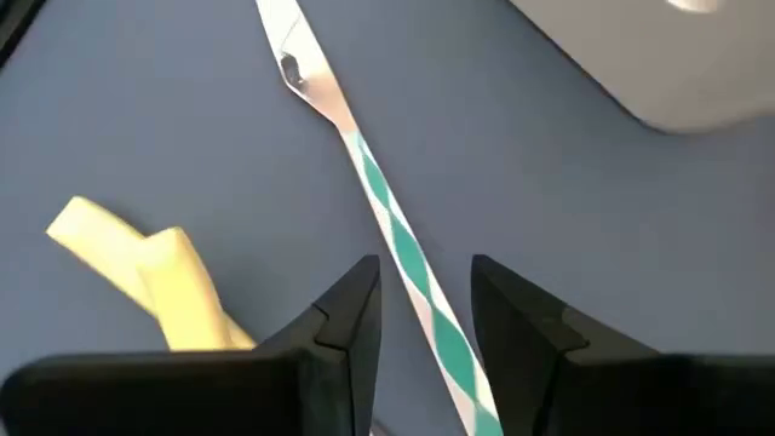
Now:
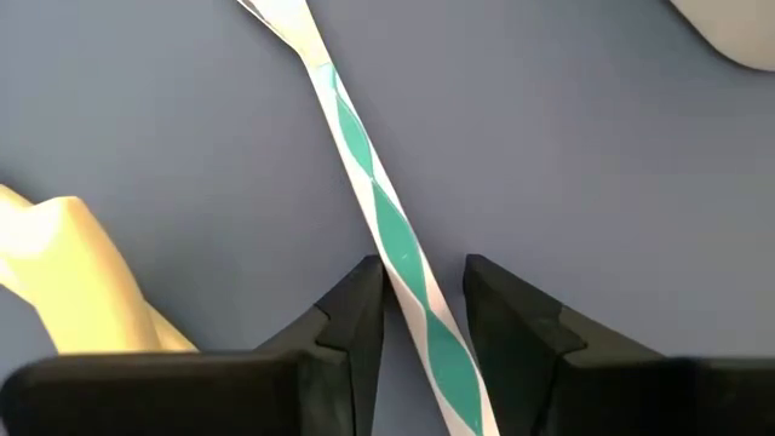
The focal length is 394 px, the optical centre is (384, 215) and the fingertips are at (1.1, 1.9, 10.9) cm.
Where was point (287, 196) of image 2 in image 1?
[327, 226]
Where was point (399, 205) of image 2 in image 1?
[409, 228]
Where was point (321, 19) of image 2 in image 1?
[350, 100]
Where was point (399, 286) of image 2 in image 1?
[411, 291]
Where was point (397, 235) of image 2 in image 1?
[408, 249]
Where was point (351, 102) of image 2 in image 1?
[371, 156]
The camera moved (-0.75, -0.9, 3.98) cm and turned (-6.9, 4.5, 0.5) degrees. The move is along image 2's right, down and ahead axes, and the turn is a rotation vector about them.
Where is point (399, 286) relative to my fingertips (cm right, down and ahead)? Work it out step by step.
Same point in image 1: (411, 291)
Lens distortion: small
Without the rotation = (411, 291) rotated by (6.9, -4.5, -0.5) degrees = (380, 242)
Shift in y = 242 - 286 = -44 px
Pixels from centre = 242 - 215 = 27 px
Depth = (focal length * move down - pixels from centre * move ahead) / shift = (394 * (-0.9) - 27 * 3.98) / (-44) = (-354.6 - 107.46) / (-44) = -462.06 / (-44) = 10.5 cm
Right of the camera = (x - centre x) * depth / focal length = (399 - 384) * 10.5 / 394 = 0.4 cm
Down from the camera = (y - centre y) * depth / focal length = (286 - 215) * 10.5 / 394 = 1.9 cm
Offset = (right, down, depth) - fingertips = (0.4, 1.9, 10.5) - (1.1, 1.9, 10.9) = (-0.7, 0.0, -0.4) cm
If I closed now, would that point be between the fingertips? yes
